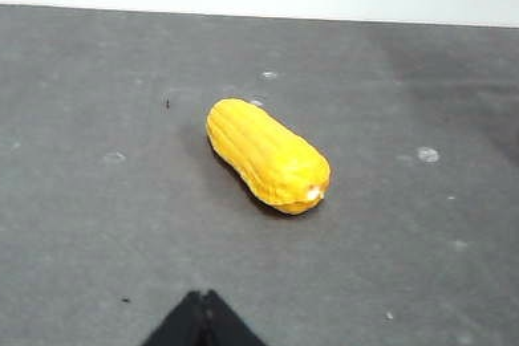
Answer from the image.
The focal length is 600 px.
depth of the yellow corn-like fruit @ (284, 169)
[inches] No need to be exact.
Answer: About 14 in from the camera.
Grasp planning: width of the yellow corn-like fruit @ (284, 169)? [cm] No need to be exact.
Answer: About 5 cm across.
